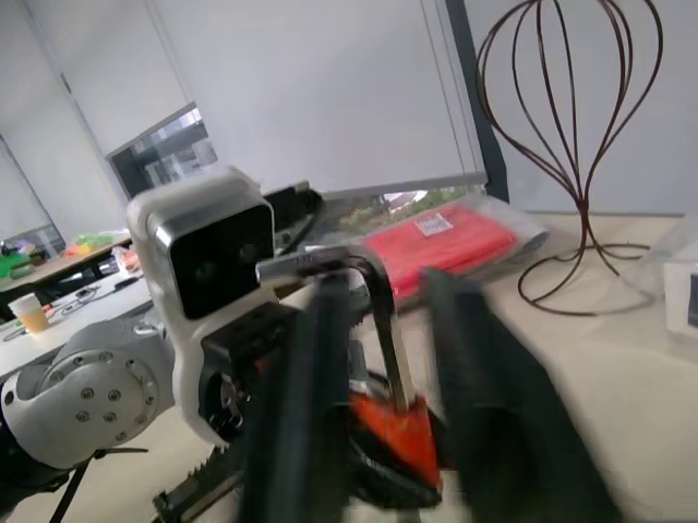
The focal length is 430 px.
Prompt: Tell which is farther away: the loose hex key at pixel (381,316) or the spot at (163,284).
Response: The spot at (163,284).

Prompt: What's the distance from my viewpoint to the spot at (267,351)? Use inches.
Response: 6.3 inches.

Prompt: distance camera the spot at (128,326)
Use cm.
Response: 23.0 centimeters.

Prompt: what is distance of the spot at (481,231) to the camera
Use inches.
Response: 21.0 inches.

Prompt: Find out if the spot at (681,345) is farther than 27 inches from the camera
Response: Nope.

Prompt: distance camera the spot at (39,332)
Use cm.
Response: 129.8 centimeters.

